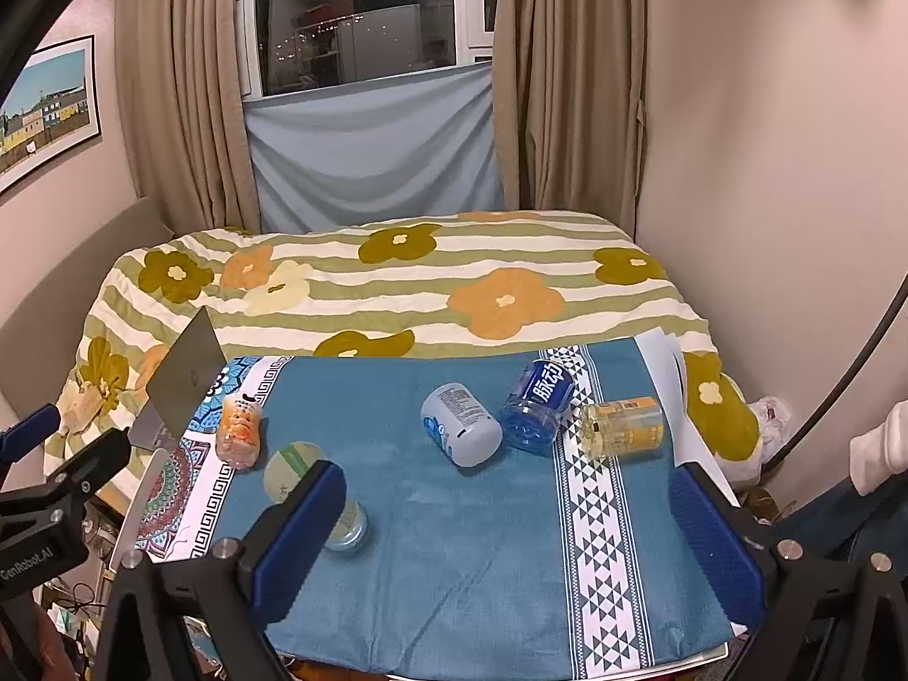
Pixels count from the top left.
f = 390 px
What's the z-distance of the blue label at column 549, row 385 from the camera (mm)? About 417 mm
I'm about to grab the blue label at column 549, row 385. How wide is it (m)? About 0.056 m
